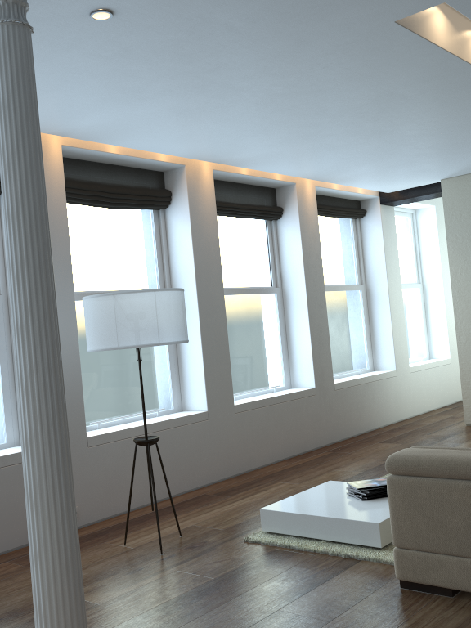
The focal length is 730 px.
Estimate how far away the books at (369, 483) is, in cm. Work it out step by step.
Edges: (348, 486), (386, 482)
Real size ≈ 27.2 cm
Size in pixels = √((386 − 348)² + (486 − 482)²) = 38 px
Depth = focal length × real size / size in pixels = 730 × 27.2 / 38 = 522.5 cm
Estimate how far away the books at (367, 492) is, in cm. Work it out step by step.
Edges: (348, 492), (387, 492)
Real size ≈ 27.2 cm
Size in pixels = 387 − 348 = 39 px
Depth = focal length × real size / size in pixels = 730 × 27.2 / 39 = 509.1 cm
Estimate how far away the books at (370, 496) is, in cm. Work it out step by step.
Edges: (348, 495), (387, 496)
Real size ≈ 27.5 cm
Size in pixels = √((387 − 348)² + (496 − 495)²) = 39 px
Depth = focal length × real size / size in pixels = 730 × 27.5 / 39 = 514.7 cm
